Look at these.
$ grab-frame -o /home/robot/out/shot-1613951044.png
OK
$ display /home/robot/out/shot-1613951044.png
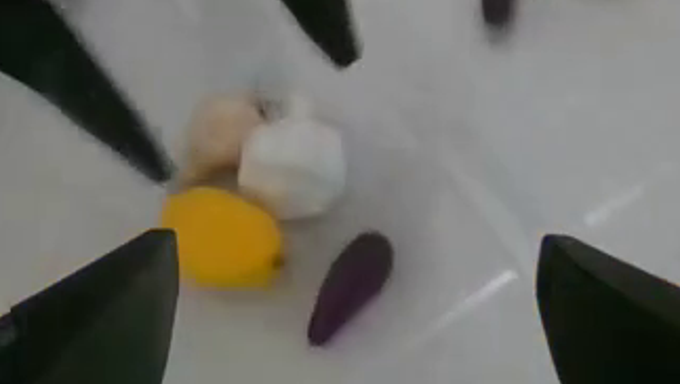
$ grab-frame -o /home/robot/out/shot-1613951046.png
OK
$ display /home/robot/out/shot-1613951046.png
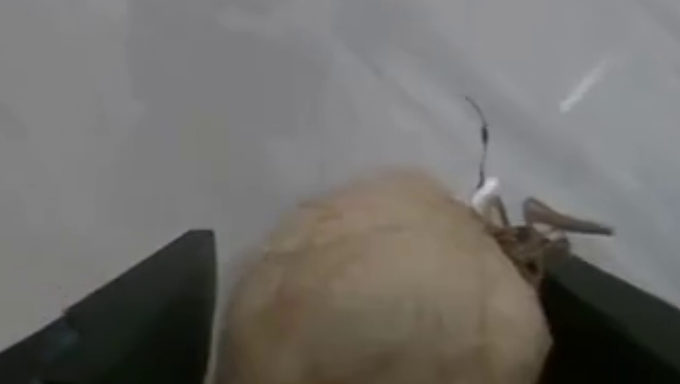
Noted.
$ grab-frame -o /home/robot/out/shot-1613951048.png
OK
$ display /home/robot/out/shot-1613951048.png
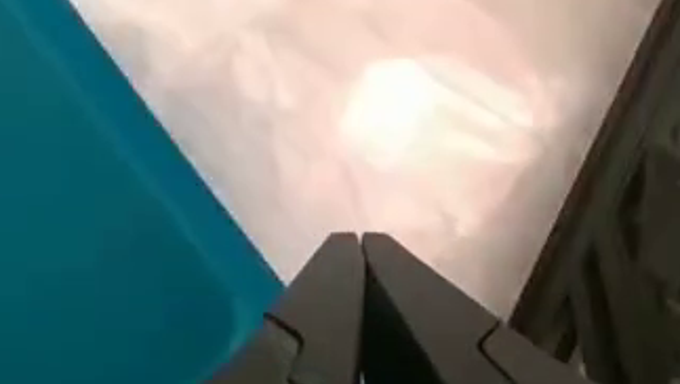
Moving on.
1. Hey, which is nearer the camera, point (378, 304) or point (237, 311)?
point (378, 304)
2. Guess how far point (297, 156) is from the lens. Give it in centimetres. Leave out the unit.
20.6
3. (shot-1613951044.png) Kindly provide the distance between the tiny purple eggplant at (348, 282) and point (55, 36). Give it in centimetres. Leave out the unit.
19.9
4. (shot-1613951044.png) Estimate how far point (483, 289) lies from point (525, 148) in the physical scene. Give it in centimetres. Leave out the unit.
7.6
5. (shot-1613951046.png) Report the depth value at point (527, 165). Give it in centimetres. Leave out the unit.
10.5
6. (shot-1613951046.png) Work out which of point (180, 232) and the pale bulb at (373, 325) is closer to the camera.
pale bulb at (373, 325)
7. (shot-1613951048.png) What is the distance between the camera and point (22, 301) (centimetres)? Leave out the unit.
18.3
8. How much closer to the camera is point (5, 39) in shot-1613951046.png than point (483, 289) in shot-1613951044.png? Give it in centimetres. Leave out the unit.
21.1
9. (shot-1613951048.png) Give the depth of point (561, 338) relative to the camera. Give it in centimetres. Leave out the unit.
23.2
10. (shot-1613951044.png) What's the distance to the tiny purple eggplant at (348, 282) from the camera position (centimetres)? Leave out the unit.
32.6
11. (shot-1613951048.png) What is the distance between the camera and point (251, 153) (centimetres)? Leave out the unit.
20.1
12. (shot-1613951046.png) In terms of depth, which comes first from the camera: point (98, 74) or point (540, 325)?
point (540, 325)
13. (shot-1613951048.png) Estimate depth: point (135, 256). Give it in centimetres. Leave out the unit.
19.3
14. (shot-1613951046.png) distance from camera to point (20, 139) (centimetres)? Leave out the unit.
11.8
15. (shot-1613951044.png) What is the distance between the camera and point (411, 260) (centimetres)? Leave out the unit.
34.4
